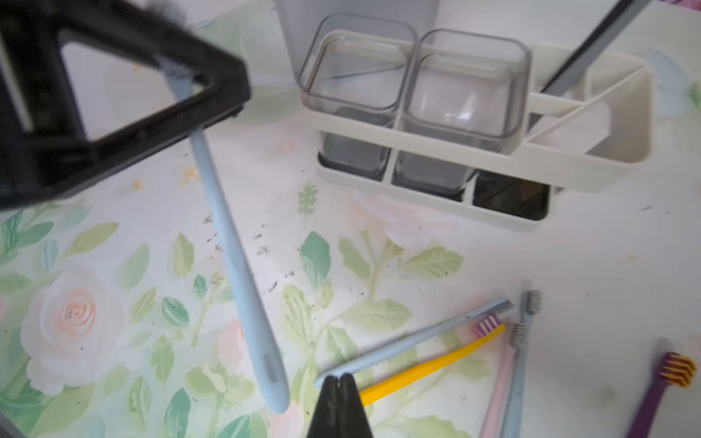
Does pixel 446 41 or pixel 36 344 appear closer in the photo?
pixel 446 41

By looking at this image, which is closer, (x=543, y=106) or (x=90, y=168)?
(x=90, y=168)

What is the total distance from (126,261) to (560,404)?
425 mm

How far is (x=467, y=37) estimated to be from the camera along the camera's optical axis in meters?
0.207

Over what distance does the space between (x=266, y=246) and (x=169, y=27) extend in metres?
0.210

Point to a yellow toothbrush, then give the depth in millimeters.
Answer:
(430, 368), 240 millimeters

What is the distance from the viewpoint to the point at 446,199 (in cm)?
27.3

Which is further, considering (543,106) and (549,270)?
(549,270)

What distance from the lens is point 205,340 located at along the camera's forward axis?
25.8 centimetres

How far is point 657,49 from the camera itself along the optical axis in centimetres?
34.1

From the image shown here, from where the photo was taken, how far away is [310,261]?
27.7cm

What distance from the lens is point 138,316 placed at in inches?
10.49

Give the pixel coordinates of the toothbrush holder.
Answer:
(551, 169)

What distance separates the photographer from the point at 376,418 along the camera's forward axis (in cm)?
23.6

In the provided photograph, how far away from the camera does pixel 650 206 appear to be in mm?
285

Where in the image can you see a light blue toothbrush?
[230,246]

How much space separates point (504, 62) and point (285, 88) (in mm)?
235

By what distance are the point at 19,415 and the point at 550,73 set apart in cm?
52.6

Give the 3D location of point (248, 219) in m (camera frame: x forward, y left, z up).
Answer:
(0.293, 0.109, -0.001)

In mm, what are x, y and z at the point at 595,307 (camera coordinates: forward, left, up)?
(258, -218, -74)
